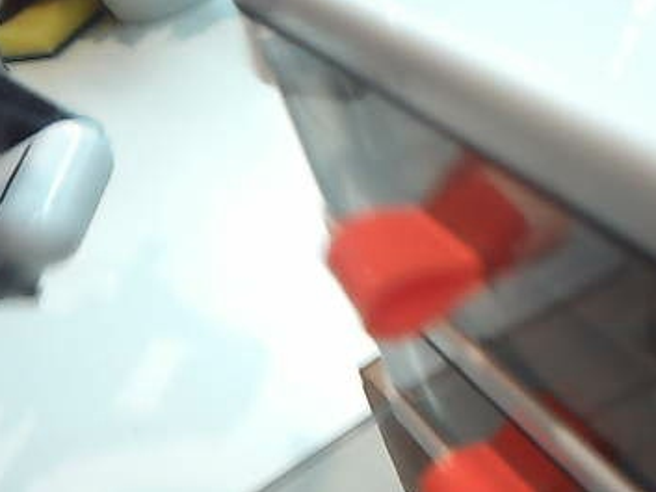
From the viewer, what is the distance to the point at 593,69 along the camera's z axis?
0.242 feet

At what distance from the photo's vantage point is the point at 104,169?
0.777 feet

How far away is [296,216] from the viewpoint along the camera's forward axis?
21.36 inches

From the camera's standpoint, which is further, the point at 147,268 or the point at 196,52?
the point at 196,52

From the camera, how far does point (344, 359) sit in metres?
0.423

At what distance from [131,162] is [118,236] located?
0.344 feet

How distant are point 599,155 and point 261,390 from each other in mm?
369

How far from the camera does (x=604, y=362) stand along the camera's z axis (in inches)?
3.51

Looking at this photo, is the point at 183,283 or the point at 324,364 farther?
the point at 183,283

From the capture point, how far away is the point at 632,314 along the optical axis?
0.078 metres

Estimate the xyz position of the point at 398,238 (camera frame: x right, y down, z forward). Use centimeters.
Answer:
(0.9, -0.1, 10.6)

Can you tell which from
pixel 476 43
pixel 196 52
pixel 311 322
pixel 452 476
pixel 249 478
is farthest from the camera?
pixel 196 52

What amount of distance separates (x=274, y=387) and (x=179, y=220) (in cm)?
19.7

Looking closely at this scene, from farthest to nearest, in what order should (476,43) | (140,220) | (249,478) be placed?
1. (140,220)
2. (249,478)
3. (476,43)

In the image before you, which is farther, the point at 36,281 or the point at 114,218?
the point at 114,218

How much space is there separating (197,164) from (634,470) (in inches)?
22.30

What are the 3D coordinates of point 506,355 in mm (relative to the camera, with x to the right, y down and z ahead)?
(25, 15, 116)

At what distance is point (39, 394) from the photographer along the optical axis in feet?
1.564

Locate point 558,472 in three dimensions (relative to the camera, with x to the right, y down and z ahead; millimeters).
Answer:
(34, 33, 120)

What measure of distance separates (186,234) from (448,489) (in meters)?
0.447

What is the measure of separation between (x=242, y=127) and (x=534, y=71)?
599mm

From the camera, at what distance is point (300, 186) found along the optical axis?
570 mm

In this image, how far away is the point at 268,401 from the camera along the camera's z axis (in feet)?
1.368
